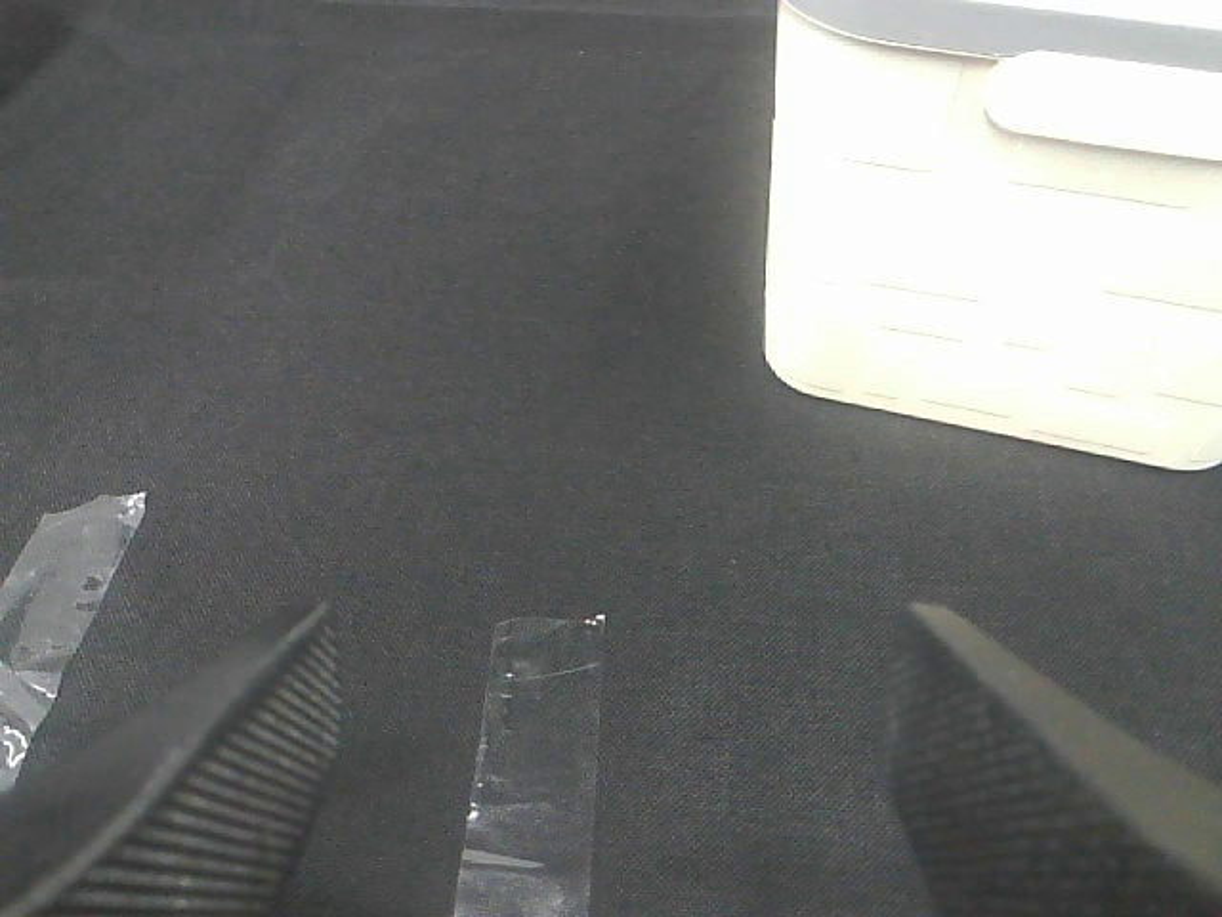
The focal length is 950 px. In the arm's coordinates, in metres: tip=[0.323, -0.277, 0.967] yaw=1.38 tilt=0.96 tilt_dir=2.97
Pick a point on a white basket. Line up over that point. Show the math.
White basket: pixel (993, 247)
Going straight down, the gripper lands: below the picture
Gap right in the picture ~ 0.145 m
Gap up in the picture ~ 0.214 m
Picture right, in the arm's axes = (cos(yaw), sin(yaw)) = (cos(1.38), sin(1.38)) = (0.190, 0.982)
Picture up, in the arm's axes = (-sin(yaw), cos(yaw)) = (-0.982, 0.190)
Move = gap right * picture right + gap up * picture up = 0.145 * (0.190, 0.982) + 0.214 * (-0.982, 0.190) = (-0.183, 0.183) m
Target = tip + move = (0.323, -0.277) + (-0.183, 0.183) = (0.140, -0.094) m
Length of the move = sqrt((-0.183)**2 + 0.183**2) = 0.259 m
Lined up already (within 0.02 m)? 0.259 >= 0.02, so no
